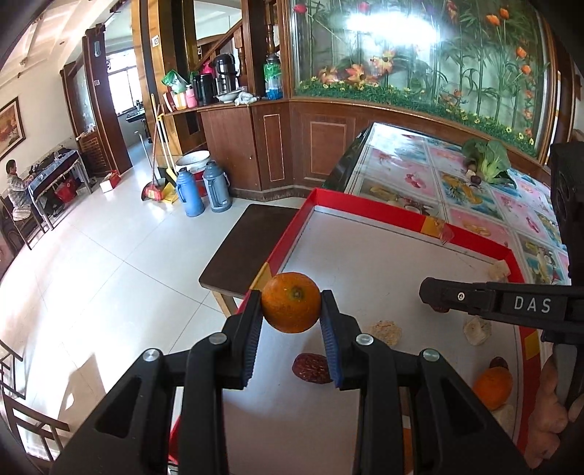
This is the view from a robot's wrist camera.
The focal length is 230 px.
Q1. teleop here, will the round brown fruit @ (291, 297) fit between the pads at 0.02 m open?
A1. no

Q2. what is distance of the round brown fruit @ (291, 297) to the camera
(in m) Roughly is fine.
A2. 0.11 m

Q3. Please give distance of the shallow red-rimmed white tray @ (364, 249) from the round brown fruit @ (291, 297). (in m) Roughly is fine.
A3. 0.12 m

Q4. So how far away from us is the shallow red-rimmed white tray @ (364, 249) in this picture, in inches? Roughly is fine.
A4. 8 in

